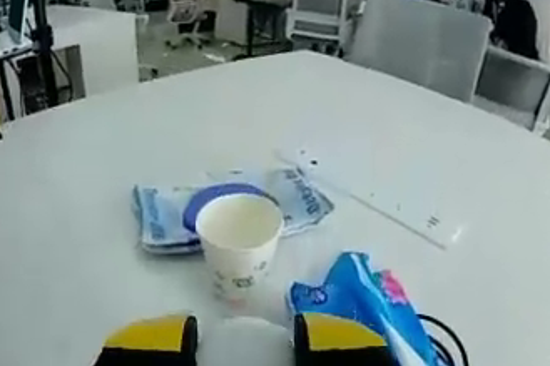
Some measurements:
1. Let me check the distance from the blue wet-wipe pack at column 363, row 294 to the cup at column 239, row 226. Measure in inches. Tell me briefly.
They're about 5 in apart.
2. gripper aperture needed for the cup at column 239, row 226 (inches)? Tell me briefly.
Something like 2 in.
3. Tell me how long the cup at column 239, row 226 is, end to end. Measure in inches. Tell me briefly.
It's about 4 in long.
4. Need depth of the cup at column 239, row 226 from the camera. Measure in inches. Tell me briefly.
Its depth is about 12 in.
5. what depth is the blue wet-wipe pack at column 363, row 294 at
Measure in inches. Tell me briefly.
10 in, roughly.
